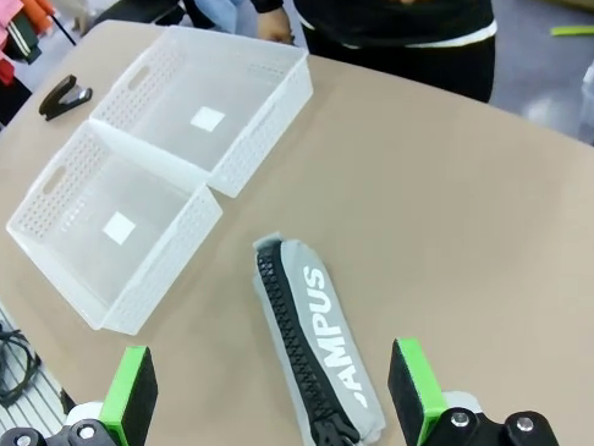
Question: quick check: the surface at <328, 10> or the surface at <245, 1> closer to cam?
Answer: The surface at <328, 10>.

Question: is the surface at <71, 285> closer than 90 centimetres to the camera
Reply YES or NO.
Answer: YES.

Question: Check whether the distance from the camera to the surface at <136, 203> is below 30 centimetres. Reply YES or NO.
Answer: NO.

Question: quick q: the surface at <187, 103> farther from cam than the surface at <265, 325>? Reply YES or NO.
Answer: YES.

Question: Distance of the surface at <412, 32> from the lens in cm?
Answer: ~61.4 centimetres.

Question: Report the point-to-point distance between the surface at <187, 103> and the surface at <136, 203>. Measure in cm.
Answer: ~18.6 centimetres.

